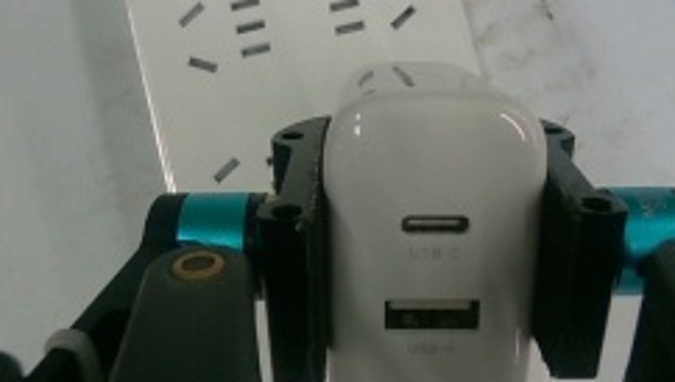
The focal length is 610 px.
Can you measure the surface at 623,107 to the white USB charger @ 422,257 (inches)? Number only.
4.7
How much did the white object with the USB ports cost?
Can't tell from the photo.
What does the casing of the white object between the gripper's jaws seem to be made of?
It seems to be made of glossy plastic.
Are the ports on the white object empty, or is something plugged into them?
The ports are empty, with nothing plugged in.
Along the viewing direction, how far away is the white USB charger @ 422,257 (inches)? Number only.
3.7
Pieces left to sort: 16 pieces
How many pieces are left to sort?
16 pieces
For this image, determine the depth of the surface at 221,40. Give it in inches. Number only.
6.2
